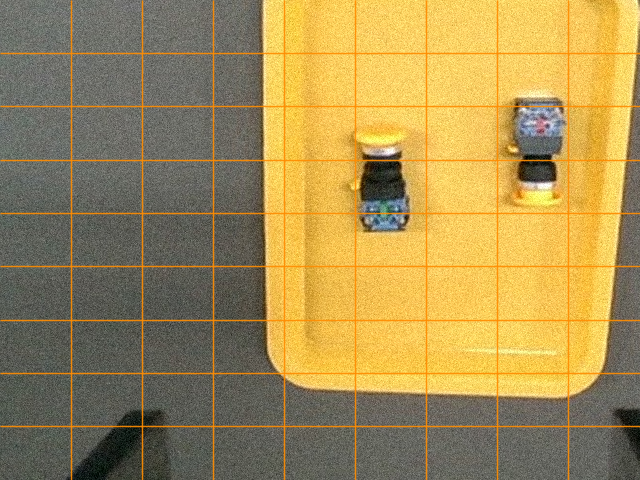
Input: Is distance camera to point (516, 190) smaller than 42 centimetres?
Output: No.
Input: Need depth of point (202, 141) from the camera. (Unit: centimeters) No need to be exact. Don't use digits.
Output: Sixty centimetres.
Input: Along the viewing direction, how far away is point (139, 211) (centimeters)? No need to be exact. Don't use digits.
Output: Sixty-two centimetres.
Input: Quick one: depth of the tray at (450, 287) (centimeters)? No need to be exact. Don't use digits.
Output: Sixty-one centimetres.
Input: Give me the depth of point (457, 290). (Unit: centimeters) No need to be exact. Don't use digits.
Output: Sixty-one centimetres.
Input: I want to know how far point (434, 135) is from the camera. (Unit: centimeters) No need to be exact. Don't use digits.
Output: Fifty-seven centimetres.
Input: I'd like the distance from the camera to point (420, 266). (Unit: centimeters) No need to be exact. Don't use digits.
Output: Sixty centimetres.
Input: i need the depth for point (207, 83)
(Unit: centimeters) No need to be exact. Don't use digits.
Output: Fifty-eight centimetres.
